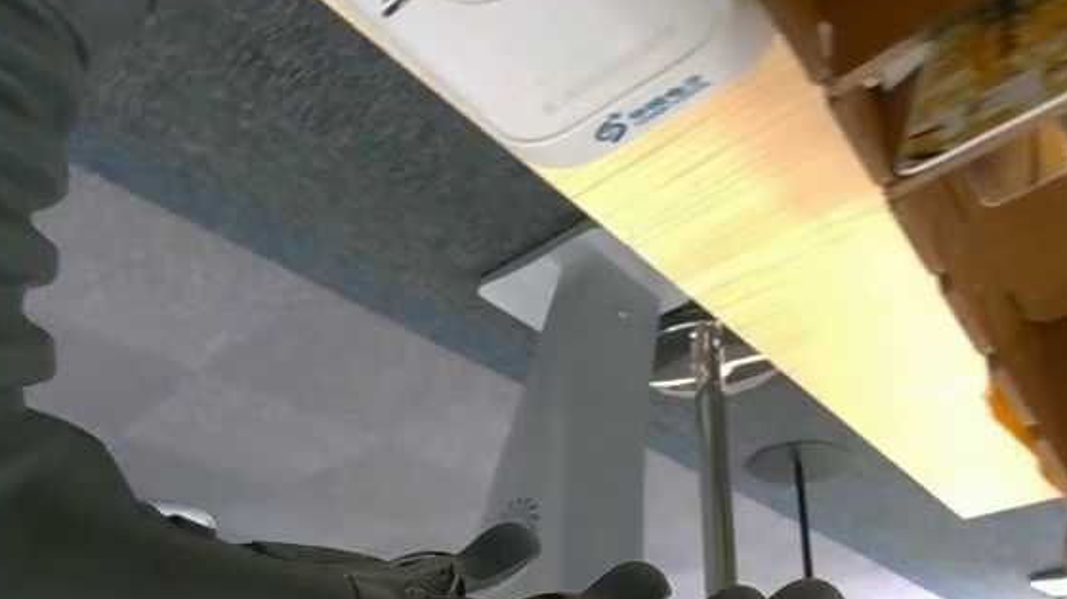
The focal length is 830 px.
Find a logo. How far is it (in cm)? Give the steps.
Pixel: (617, 124)
Opposite edges: (595, 140), (701, 75)
Apparent size = √((701 − 595)² + (140 − 75)²) = 124 px
True size ≈ 3.7 cm
Depth = focal length × true size ÷ apparent size = 830 × 3.7 ÷ 124 = 24.8 cm
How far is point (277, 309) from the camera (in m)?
1.78
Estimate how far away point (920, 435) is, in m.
0.48
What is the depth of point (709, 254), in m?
0.34
